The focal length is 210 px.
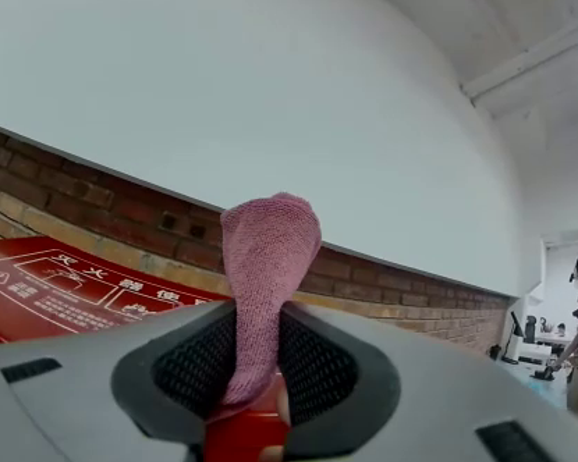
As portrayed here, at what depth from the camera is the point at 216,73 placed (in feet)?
1.254

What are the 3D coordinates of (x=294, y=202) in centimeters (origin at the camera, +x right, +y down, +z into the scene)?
(0.3, -1.5, 11.2)

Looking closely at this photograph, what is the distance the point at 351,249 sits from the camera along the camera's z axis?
533 millimetres

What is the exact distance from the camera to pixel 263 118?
0.432 m

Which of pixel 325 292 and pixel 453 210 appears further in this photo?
pixel 453 210

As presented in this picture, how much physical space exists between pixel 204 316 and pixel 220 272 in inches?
18.31

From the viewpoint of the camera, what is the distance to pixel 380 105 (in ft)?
2.009

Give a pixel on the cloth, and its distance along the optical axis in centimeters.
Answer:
(268, 251), 10.4 centimeters

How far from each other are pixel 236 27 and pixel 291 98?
27.3cm

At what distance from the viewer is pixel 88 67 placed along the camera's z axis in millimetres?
243

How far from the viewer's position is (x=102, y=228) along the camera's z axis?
0.396m

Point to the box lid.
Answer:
[48, 285]

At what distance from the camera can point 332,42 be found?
1.766 feet

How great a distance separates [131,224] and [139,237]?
1.47 inches

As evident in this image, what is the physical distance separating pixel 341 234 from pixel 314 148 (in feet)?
0.726

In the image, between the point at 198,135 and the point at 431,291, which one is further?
the point at 431,291

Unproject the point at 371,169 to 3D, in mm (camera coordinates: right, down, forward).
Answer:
(237, -169, 568)

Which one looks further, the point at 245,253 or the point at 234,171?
the point at 234,171

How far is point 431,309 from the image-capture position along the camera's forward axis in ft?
2.996
